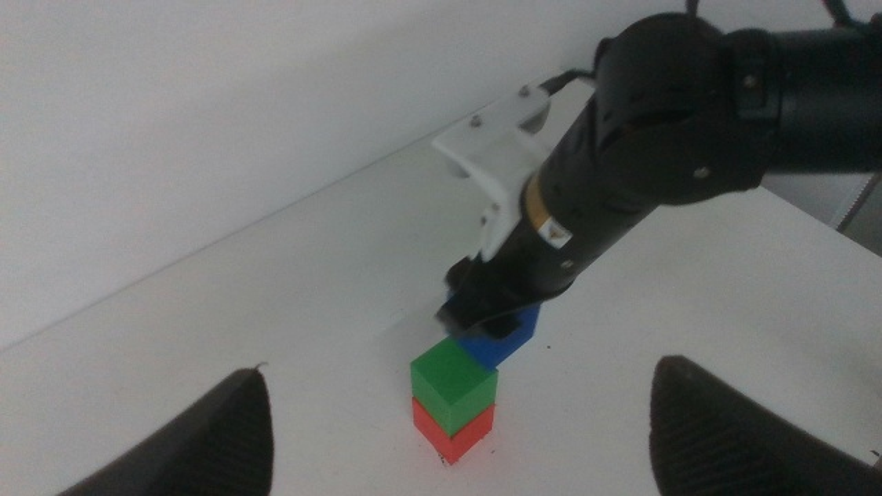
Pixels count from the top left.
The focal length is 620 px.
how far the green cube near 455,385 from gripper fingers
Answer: approximately 35.7 centimetres
